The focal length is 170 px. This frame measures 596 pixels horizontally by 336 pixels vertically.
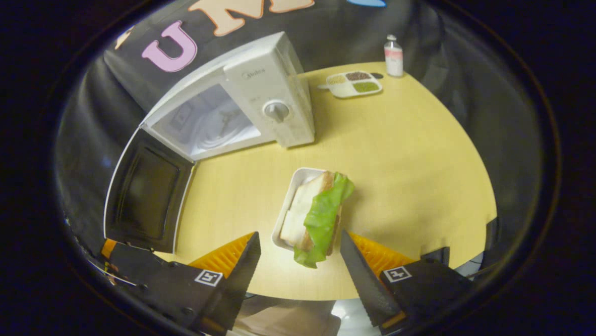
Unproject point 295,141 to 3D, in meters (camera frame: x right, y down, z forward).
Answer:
(-0.006, -0.065, 0.352)

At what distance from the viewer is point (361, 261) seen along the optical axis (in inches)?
3.45

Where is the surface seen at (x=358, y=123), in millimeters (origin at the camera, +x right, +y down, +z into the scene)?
(143, -122, 355)

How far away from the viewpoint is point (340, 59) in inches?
19.05

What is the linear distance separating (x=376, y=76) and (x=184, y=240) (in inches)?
33.64

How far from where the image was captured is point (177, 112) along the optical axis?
381 millimetres

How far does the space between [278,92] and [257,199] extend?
0.247 meters

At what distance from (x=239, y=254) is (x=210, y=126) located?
508mm

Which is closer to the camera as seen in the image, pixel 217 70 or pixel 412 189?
pixel 217 70

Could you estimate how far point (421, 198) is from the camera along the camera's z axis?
228 millimetres

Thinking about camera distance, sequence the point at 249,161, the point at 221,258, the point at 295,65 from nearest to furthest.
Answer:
the point at 221,258, the point at 295,65, the point at 249,161

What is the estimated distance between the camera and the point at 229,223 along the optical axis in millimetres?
333

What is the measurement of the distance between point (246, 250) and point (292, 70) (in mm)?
300

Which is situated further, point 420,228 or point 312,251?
point 420,228

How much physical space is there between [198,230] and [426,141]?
2.031 feet

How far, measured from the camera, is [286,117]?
277 mm

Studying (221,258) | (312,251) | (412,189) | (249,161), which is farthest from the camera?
(249,161)

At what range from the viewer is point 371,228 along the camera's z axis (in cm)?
23.9

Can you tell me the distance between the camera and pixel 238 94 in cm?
24.6

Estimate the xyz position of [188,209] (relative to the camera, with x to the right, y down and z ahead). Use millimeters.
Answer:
(-336, 144, 399)

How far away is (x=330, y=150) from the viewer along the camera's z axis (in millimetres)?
344

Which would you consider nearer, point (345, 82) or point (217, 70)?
point (217, 70)

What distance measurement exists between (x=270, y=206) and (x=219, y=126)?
0.329 metres
